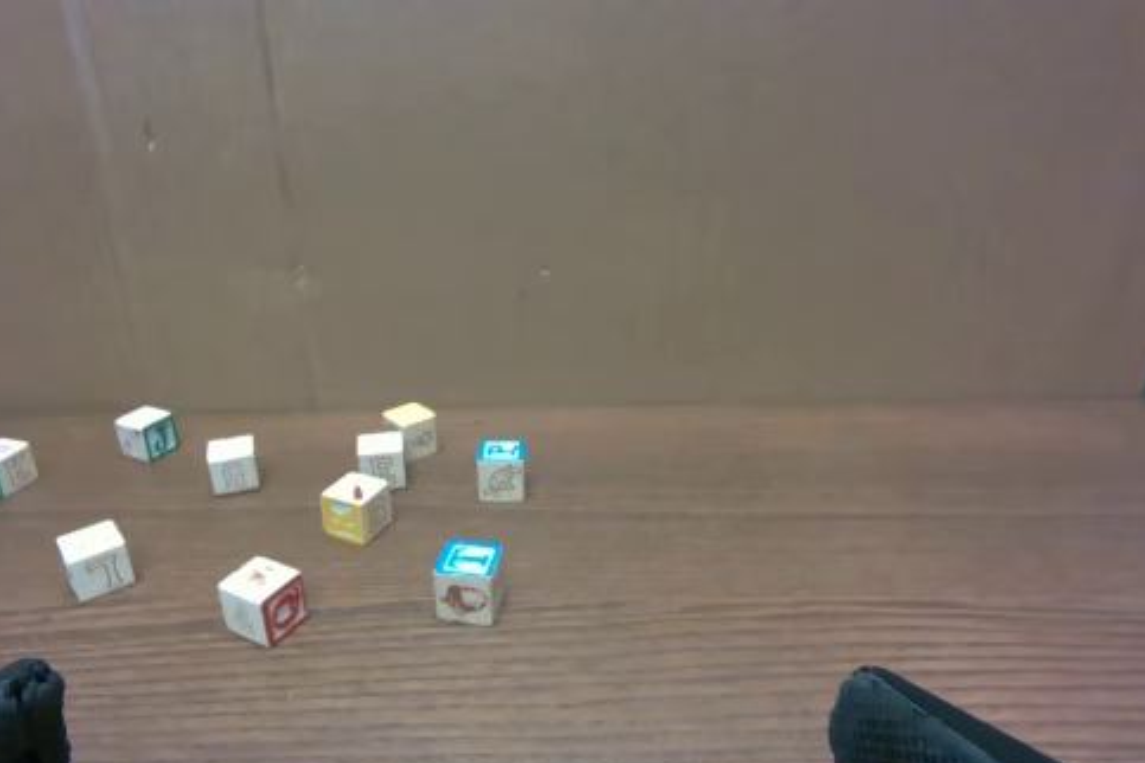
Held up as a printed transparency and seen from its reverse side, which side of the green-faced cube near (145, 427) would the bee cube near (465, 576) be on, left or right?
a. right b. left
b
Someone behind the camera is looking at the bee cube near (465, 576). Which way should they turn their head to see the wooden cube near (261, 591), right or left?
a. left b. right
a
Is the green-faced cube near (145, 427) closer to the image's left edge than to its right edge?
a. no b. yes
b
